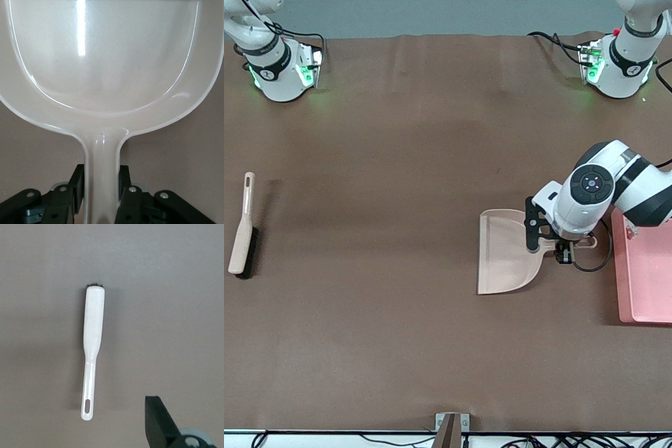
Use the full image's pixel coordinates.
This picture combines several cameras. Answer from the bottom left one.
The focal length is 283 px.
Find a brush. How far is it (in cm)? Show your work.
Position in the image: (93, 334)
Opposite edges: (86, 420), (96, 285)
Size in the image = √((96 − 86)² + (420 − 285)²) = 135 px
Actual size ≈ 28.2 cm
Distance = focal length × actual size / size in the image = 283 × 28.2 / 135 = 59.1 cm
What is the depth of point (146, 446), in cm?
66.1
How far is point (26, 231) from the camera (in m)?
0.621
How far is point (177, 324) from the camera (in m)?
0.635
